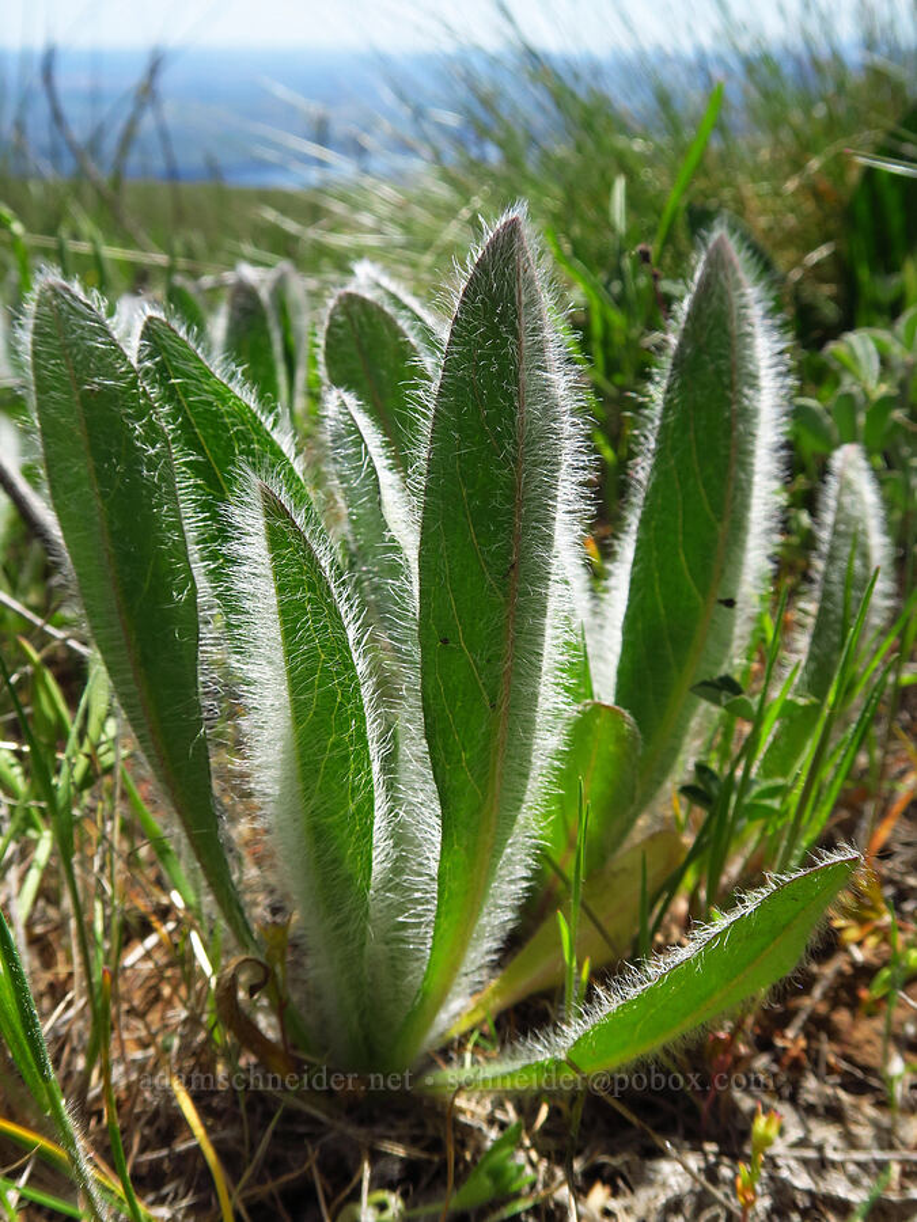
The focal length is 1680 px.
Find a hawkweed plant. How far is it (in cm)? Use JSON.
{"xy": [434, 638], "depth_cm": 23.3}
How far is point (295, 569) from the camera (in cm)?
22.7
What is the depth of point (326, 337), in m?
0.29
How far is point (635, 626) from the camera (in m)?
0.28
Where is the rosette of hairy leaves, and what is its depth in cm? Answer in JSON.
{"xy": [491, 594], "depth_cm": 23.0}
